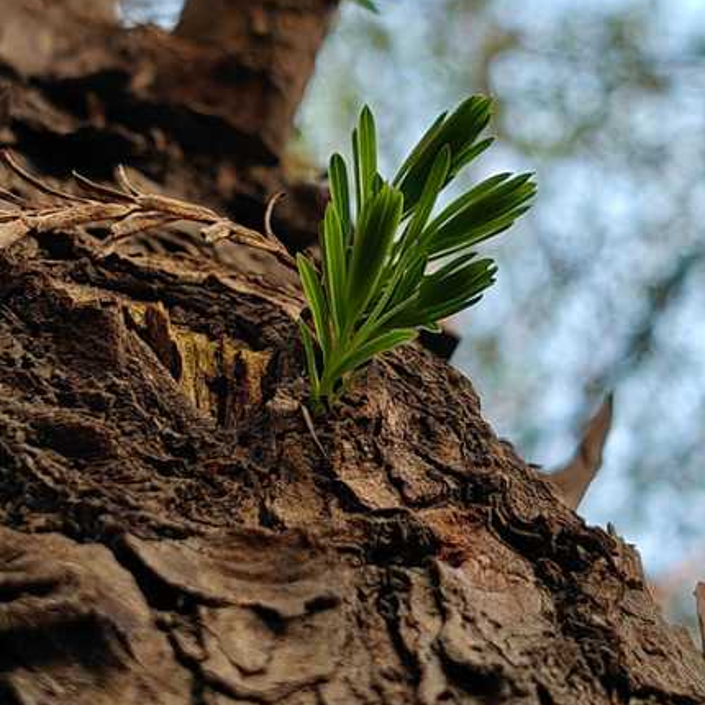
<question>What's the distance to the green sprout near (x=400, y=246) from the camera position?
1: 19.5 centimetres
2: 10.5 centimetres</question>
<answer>1</answer>
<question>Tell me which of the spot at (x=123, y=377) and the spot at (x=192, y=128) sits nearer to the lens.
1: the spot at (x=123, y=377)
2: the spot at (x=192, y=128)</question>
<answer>1</answer>
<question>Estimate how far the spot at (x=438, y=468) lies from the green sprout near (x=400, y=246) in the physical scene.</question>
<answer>1.9 centimetres</answer>
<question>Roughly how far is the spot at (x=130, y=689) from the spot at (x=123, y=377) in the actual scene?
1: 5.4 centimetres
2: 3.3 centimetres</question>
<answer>2</answer>
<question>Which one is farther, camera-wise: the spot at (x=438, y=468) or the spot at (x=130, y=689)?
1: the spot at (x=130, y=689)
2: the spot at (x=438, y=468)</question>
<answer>2</answer>
